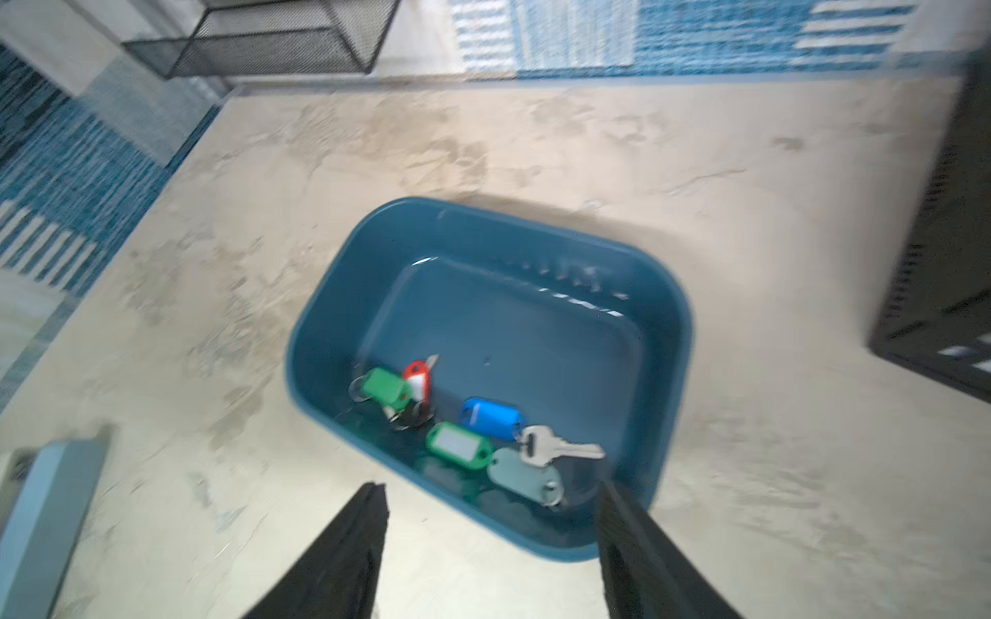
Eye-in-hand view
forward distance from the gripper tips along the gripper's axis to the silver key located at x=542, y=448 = 0.11 m
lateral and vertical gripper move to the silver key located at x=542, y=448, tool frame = 0.03 m to the right, then 0.10 m down
